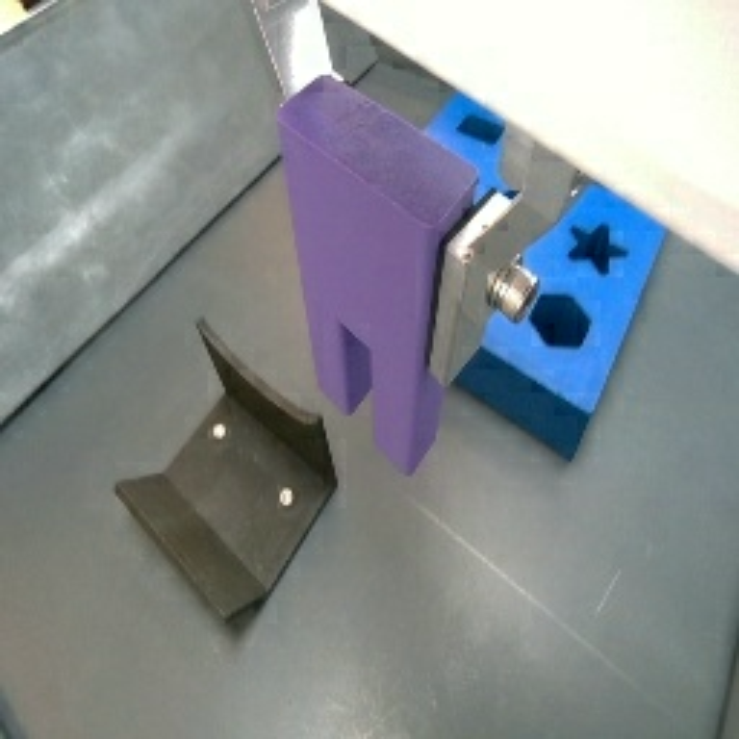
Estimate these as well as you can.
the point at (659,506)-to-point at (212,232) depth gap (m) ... 0.186
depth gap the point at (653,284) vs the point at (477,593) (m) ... 0.103
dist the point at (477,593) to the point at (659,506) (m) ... 0.137
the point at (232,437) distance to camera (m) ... 0.365
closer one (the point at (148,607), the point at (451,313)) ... point at (451,313)
